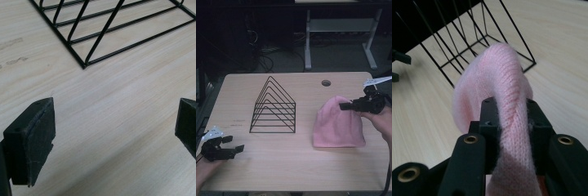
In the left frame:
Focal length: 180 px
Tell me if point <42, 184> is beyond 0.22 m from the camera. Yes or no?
no
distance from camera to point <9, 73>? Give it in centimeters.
About 15.5 cm from the camera.
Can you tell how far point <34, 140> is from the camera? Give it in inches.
I'd estimate 2.8 in.
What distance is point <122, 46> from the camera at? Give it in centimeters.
Estimated at 19.7 cm.
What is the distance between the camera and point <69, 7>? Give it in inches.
It's roughly 8.6 in from the lens.
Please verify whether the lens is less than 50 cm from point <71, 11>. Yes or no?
yes
